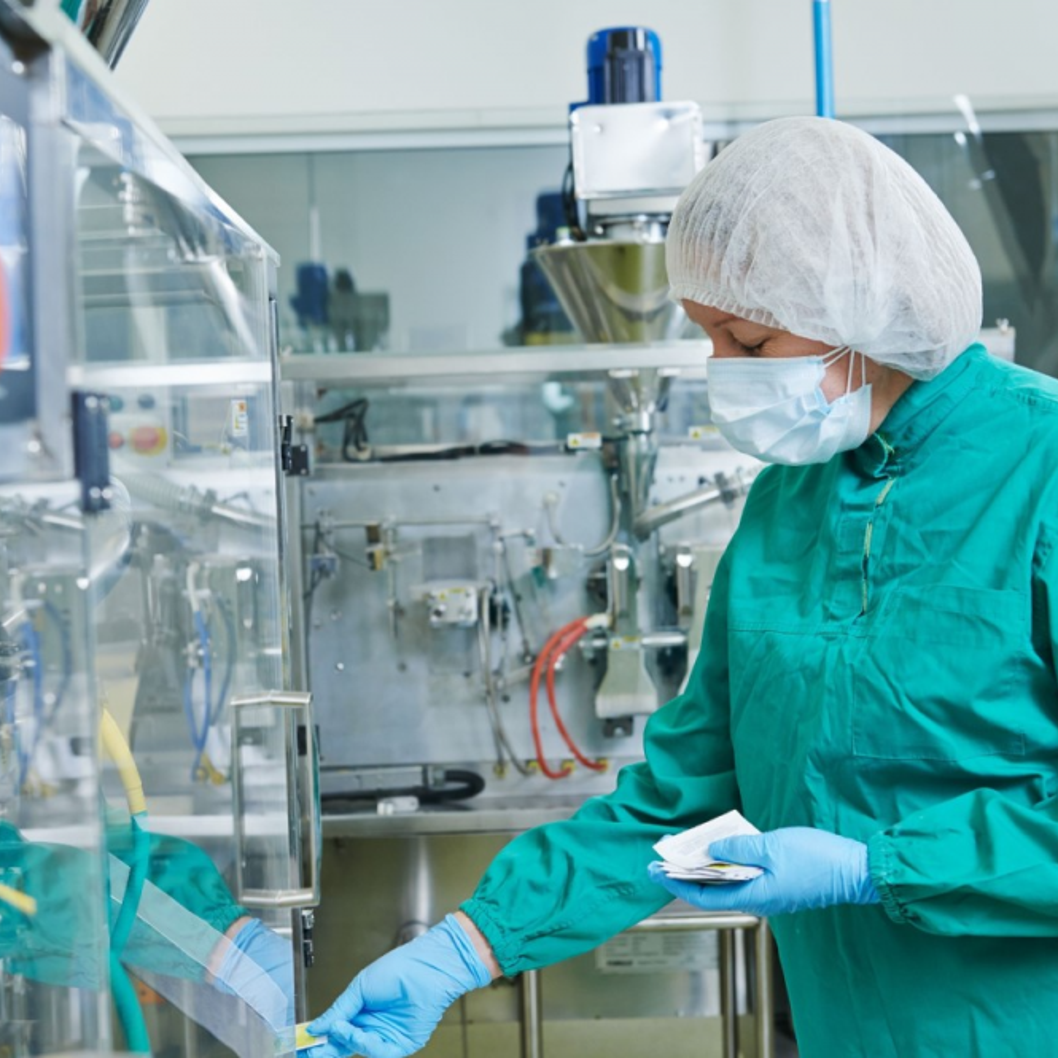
The depth at the blue latex glove seen at (783,874) is 1.73 metres.
The range from the camera to the point at (797,692) is 1.83 metres.
The surgical face mask is at a depth of 1.87 metres.
The camera sees the point at (893,527) at a depth of 1.82 metres.
The range from the camera to the point at (915,225) is 1.81 metres.
The depth at the point at (883,198) is 1.80 metres.
From the surgical face mask seen at (786,406) to the point at (893,527) it is 0.14 metres.
